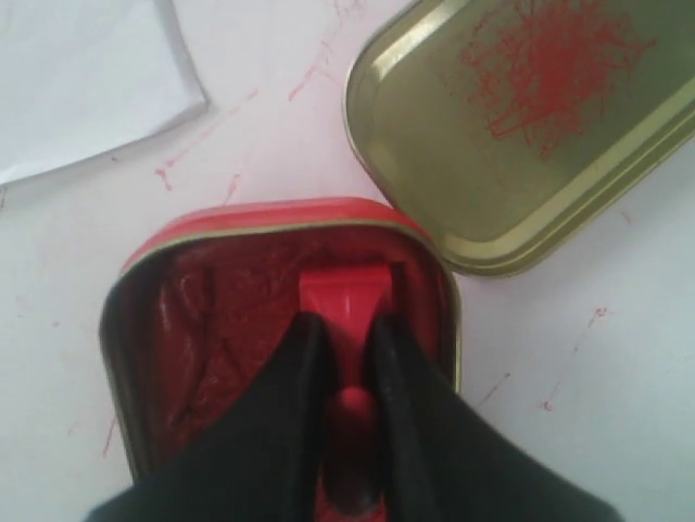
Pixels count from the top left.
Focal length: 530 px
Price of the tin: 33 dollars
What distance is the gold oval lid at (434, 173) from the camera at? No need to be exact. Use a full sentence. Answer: The distance between the lens and the gold oval lid at (434, 173) is 169 mm.
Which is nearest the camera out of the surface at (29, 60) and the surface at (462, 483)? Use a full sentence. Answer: Comparing the surface at (29, 60) and the surface at (462, 483), the smaller distance from the camera belongs to the surface at (462, 483).
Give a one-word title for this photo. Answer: Threads
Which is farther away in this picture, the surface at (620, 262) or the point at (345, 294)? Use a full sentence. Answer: For the surface at (620, 262) versus the point at (345, 294), the deeper object is the surface at (620, 262).
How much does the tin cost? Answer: The tin costs 33 dollars.
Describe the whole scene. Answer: An open red tin with a gold-coloured rim sits on a white surface, with a dark gripper reaching in around a red object. A gold-coloured lid at the upper right holds a clump of fine red threads, and more threads are scattered over the surface. A piece of something white and paper-like lies in the upper left corner.
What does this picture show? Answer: Dark gripper fingers reach into an open red tin on a white surface, next to a gold-coloured lid with a pile of thin red threads on it.
